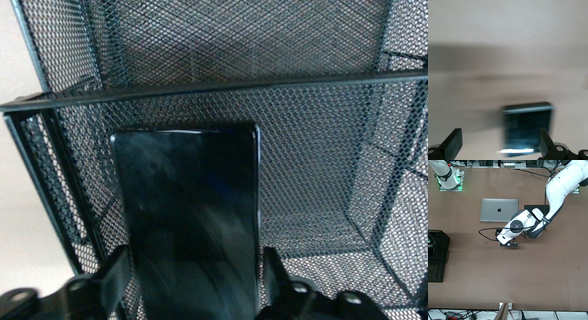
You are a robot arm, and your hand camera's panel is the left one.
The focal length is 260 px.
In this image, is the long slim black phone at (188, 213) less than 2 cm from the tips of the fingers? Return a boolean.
false
